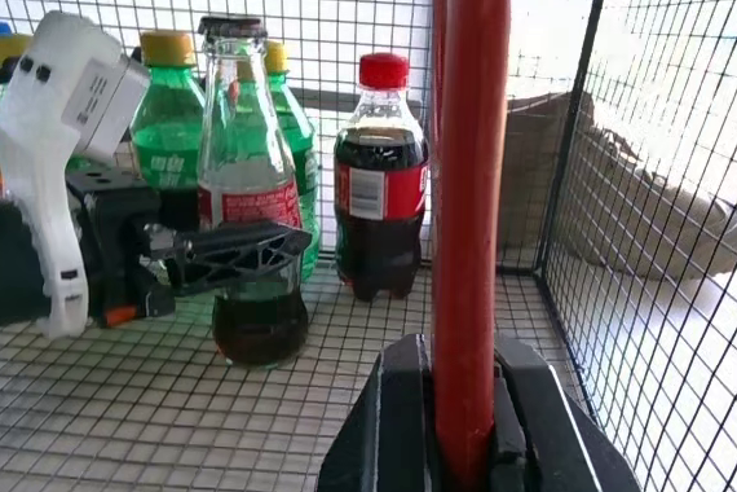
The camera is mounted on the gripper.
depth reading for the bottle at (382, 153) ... 307 millimeters.
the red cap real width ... 28 millimeters.
